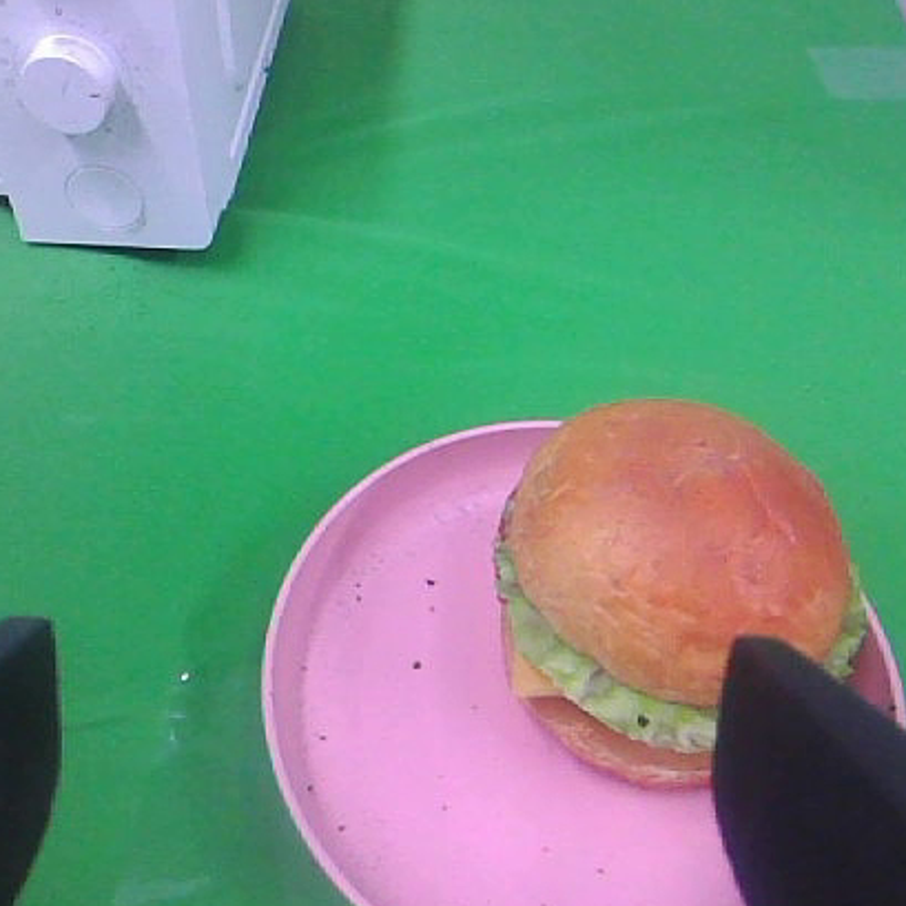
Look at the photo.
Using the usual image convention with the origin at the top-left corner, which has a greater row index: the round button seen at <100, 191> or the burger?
the burger
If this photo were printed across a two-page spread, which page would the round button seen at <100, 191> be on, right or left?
left
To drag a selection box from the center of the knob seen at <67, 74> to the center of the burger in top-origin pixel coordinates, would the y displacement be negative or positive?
positive
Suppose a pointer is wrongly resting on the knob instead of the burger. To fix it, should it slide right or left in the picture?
right
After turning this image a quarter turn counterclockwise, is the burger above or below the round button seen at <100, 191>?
above
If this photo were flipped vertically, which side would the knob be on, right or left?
left
